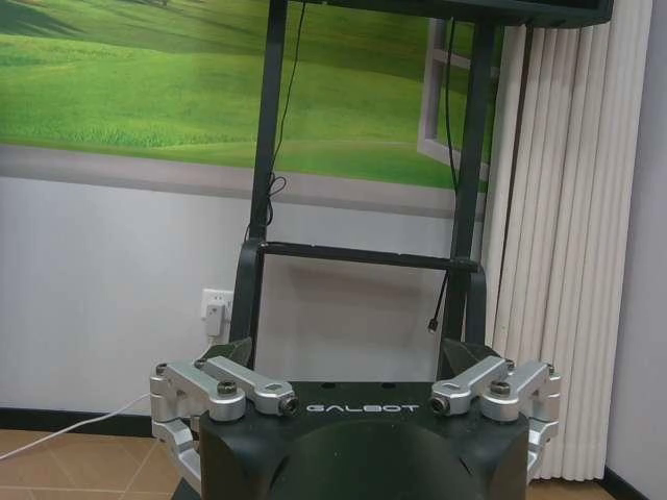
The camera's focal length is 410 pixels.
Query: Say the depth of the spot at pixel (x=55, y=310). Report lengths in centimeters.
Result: Somewhere near 110.1 centimeters.
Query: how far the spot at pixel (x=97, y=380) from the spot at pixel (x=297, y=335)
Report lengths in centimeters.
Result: The distance is about 56.8 centimeters.
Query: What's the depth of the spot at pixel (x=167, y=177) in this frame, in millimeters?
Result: The depth is 1099 millimeters.
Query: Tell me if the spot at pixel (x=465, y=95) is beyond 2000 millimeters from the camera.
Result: Nope
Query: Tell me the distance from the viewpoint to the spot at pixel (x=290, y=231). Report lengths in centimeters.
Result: About 113.9 centimeters from the camera.
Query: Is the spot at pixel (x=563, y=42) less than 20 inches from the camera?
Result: Nope
